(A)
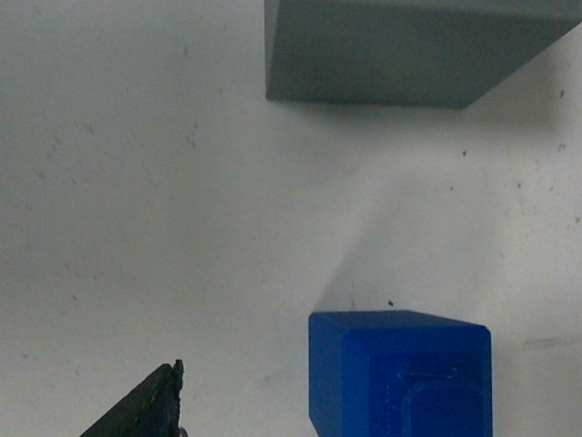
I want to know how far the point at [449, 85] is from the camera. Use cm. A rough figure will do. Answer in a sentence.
The point at [449, 85] sits about 19 cm away.
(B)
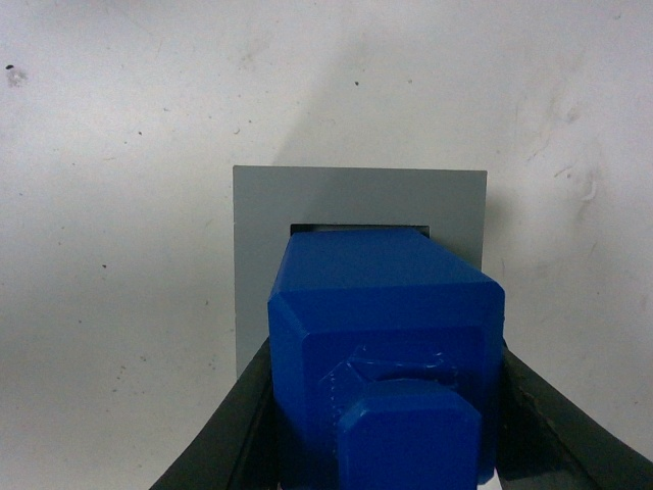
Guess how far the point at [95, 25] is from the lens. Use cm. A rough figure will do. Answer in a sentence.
That's 21 cm.
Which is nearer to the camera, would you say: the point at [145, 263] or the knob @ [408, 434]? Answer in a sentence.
The nearer one is the knob @ [408, 434].
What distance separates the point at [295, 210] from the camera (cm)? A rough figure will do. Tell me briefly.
Estimated at 14 cm.
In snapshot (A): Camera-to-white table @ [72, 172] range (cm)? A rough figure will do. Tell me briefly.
20 cm, roughly.
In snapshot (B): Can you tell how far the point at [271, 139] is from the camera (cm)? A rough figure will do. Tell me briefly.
21 cm.
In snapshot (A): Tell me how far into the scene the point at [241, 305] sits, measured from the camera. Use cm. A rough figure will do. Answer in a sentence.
The camera is 20 cm from the point at [241, 305].
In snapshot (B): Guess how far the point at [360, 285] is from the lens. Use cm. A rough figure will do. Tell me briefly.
Maybe 8 cm.
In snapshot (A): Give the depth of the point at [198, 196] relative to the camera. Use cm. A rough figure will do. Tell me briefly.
About 20 cm.
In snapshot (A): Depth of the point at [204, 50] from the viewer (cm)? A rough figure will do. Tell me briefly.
Close to 21 cm.
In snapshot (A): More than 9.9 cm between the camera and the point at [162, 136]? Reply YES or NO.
YES
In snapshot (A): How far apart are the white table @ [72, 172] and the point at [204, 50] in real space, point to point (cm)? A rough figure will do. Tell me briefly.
About 7 cm apart.
